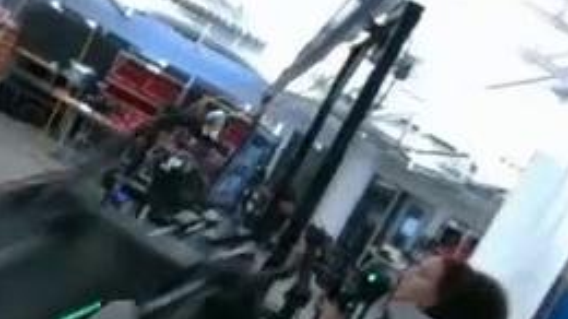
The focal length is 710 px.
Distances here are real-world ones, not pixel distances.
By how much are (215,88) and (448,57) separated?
174.0 centimetres

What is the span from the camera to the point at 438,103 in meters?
5.425

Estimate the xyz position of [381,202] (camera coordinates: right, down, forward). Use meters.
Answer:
(0.718, 0.332, 5.454)

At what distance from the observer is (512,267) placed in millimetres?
4907

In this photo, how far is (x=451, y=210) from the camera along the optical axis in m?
5.425

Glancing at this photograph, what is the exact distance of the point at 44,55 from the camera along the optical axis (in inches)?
214.41

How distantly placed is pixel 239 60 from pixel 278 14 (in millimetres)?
451

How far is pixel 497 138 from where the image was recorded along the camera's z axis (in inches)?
212.87

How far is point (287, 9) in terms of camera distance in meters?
5.481

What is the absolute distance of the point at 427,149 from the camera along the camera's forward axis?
5.440m

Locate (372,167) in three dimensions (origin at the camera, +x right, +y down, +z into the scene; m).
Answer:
(0.649, 0.068, 5.450)

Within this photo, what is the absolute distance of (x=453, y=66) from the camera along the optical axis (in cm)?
539.9

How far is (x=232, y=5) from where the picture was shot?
17.942 feet

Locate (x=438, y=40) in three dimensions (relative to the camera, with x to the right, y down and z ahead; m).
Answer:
(1.103, -0.856, 5.386)
